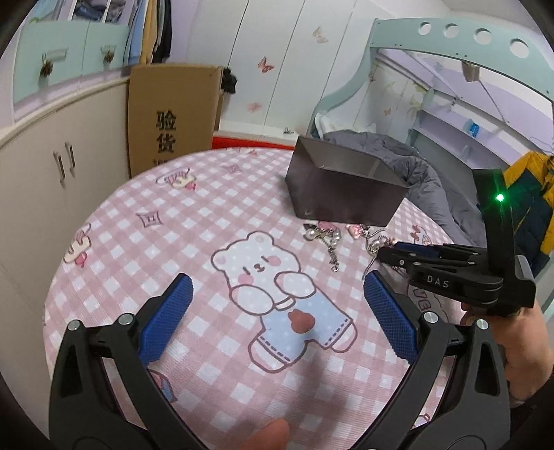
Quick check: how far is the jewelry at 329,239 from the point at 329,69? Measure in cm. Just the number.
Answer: 170.8
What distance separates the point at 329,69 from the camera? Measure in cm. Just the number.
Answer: 140.1
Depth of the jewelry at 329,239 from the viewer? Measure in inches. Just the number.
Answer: 9.0
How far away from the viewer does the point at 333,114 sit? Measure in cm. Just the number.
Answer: 165.9
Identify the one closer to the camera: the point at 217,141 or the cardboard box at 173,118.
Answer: cardboard box at 173,118
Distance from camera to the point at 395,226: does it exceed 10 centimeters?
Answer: yes
